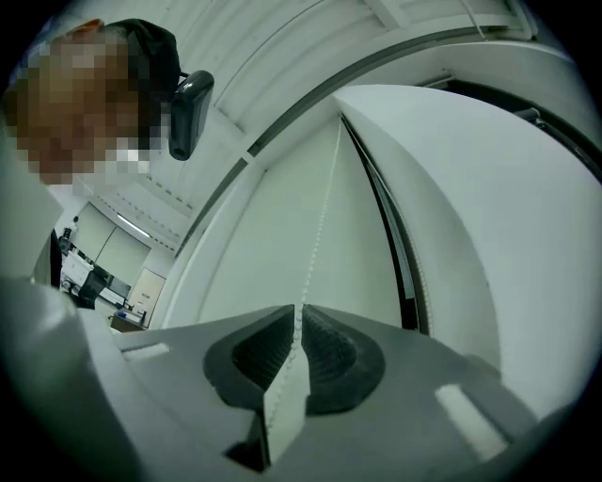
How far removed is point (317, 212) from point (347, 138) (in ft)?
1.177

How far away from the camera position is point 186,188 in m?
1.749

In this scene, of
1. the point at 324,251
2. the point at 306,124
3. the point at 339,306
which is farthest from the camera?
the point at 306,124

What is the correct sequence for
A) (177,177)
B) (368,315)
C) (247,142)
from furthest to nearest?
(177,177) > (247,142) > (368,315)

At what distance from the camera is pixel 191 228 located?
93.70 inches

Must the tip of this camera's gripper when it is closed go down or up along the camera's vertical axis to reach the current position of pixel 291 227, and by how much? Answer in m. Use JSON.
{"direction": "up", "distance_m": 0.078}

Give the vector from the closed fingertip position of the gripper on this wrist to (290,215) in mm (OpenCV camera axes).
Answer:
(-17, -117, 315)

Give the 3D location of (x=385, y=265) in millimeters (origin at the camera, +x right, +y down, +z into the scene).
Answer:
(121, 41, 177)

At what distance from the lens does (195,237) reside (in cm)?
199.2

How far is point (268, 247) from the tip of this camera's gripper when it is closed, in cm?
30.9

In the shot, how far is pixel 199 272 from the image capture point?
22.00 inches

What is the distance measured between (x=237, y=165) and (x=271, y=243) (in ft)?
3.927

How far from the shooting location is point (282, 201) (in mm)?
512

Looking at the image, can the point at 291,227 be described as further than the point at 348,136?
No

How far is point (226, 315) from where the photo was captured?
361 millimetres

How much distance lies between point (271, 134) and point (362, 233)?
1.246 metres

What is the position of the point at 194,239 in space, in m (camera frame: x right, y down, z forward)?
(-1.657, 0.052, 1.966)

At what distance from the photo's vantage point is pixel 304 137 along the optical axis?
0.862 metres

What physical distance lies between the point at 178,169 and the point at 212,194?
2.250 ft

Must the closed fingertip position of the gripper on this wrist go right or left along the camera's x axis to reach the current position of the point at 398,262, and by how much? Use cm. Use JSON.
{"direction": "right", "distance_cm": 14.3}

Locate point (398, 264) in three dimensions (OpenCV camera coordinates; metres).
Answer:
(0.135, 0.037, 0.166)

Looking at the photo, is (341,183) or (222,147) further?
(222,147)

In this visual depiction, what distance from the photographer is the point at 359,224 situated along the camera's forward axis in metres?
0.243

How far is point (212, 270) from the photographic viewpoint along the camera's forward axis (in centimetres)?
60.6

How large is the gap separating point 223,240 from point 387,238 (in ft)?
2.395

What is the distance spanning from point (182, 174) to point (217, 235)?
1.684m

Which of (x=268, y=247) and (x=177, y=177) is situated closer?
(x=268, y=247)
